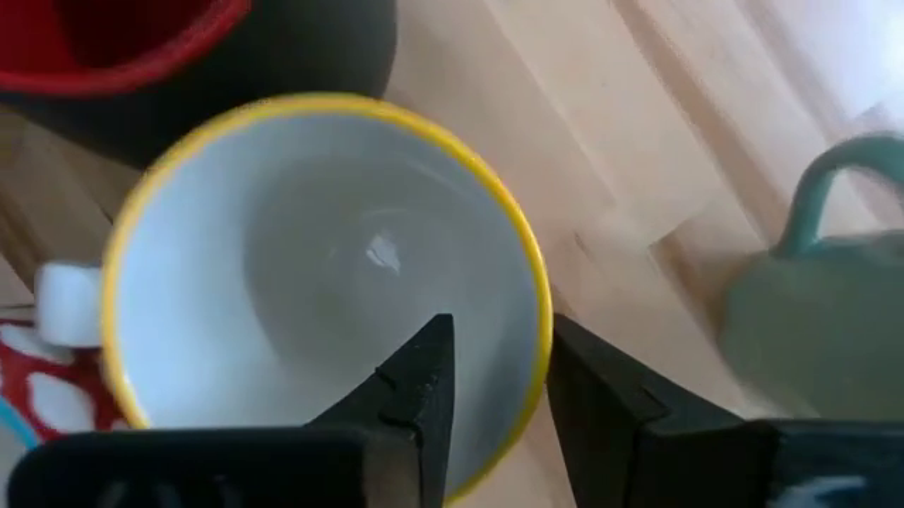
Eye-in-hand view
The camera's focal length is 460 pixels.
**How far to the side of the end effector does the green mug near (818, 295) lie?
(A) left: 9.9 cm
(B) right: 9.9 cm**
B

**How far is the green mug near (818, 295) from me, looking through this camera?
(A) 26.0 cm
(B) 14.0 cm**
B

